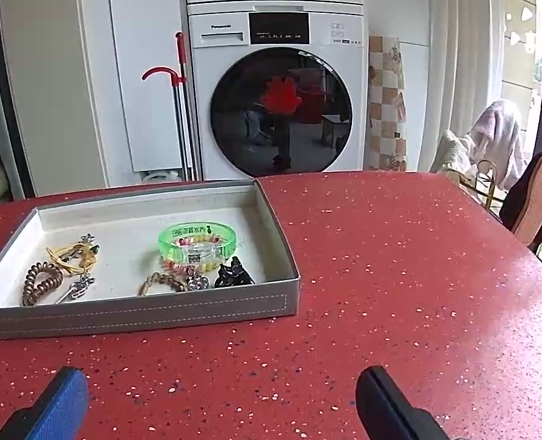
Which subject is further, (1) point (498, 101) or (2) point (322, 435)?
(1) point (498, 101)

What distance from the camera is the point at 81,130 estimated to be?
0.945m

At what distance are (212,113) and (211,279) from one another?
1007mm

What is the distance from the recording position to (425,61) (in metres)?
1.364

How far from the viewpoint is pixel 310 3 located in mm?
1089

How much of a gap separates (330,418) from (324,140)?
1188mm

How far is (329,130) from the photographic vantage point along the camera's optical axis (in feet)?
4.272

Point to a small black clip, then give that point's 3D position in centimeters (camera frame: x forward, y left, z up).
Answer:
(234, 274), at (31.2, 3.0, -4.5)

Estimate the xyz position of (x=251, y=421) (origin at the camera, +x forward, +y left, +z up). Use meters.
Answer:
(0.207, 0.009, -0.123)

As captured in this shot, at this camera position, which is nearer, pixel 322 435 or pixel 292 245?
pixel 322 435

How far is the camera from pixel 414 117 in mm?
1451

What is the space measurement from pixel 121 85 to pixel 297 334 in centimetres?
119.2

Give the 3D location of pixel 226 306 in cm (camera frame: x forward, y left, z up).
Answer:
(27.8, 3.3, -6.5)

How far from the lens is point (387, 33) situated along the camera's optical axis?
1.292 metres

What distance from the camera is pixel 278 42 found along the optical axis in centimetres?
114.4

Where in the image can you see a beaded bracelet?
(169,282)

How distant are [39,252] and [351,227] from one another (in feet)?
1.191

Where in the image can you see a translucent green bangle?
(197, 242)

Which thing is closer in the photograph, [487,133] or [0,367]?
[0,367]

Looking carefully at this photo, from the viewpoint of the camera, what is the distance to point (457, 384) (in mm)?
229
